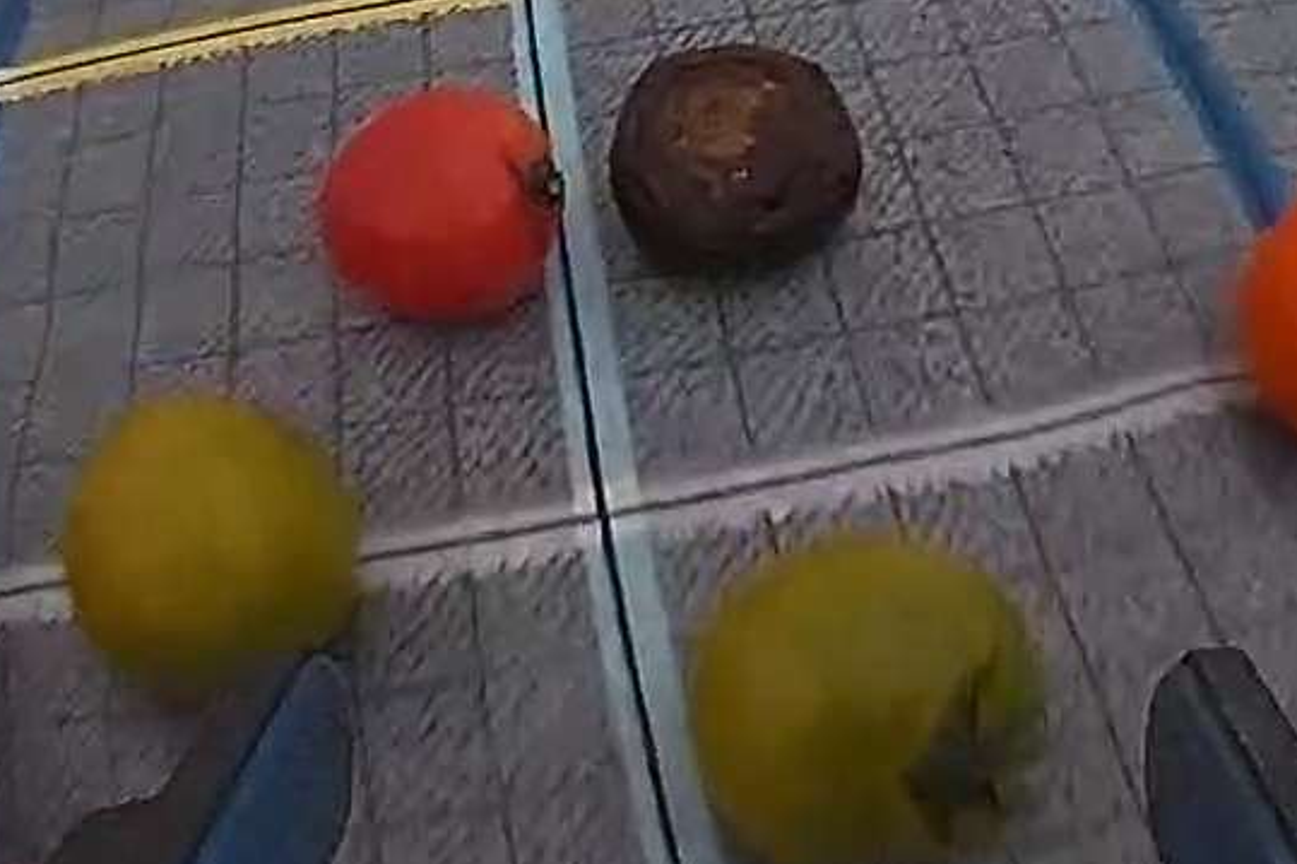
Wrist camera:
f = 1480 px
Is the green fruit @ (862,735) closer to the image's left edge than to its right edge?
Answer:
no
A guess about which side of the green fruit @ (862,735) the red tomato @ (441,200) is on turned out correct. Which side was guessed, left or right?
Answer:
left
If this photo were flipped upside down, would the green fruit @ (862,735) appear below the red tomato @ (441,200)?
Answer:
no
